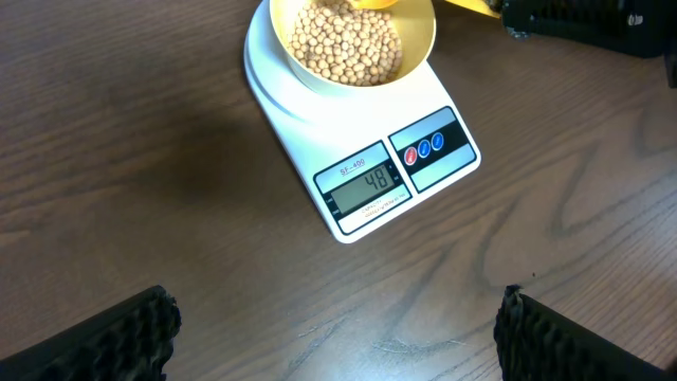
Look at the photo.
**Question:** Where along the depth axis is the scale at (364, 159), counting from the camera, in metres? Format: JSON
**Answer:** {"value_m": 0.283}

**Question:** Where along the depth axis is point (610, 42), counting from the camera, in metres? Format: JSON
**Answer:** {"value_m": 0.184}

**Question:** Where along the depth axis is point (229, 92), counting from the camera, in metres? Format: JSON
**Answer:** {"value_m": 0.300}

**Question:** Where along the depth axis is point (38, 319), counting from the camera, in metres? Format: JSON
**Answer:** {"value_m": 0.243}

**Question:** Where along the depth axis is point (408, 327), counting from the camera, in metres? Format: JSON
**Answer:** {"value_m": 0.281}

**Question:** Where along the depth axis is point (126, 216), counting from the camera, in metres? Format: JSON
**Answer:** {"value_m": 0.266}

